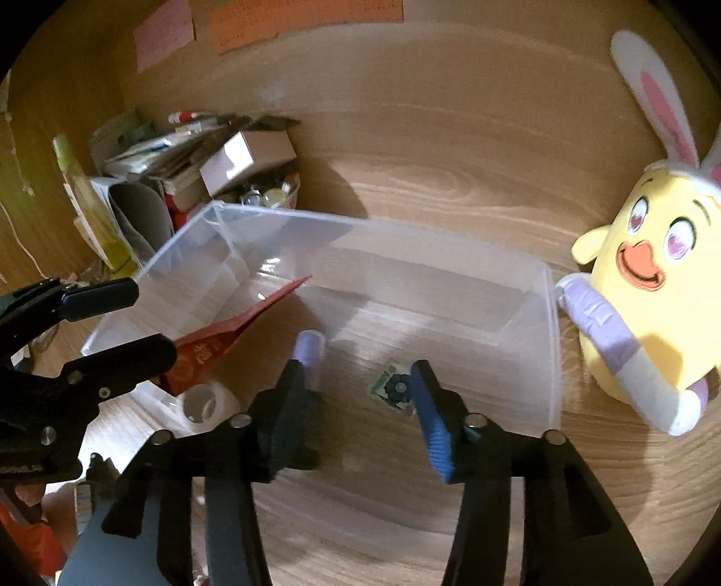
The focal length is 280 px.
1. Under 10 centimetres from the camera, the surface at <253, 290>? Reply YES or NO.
NO
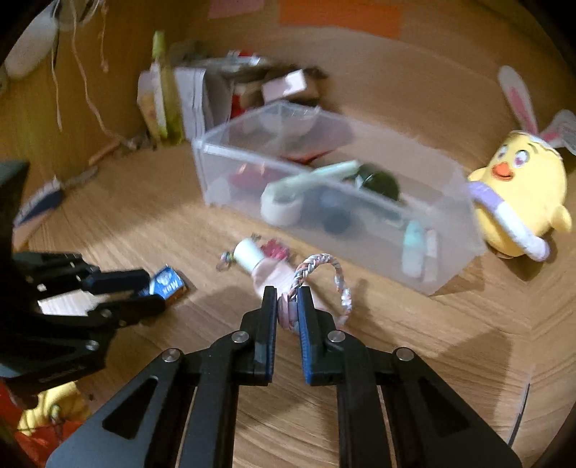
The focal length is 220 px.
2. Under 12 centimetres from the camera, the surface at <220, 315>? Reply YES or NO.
NO
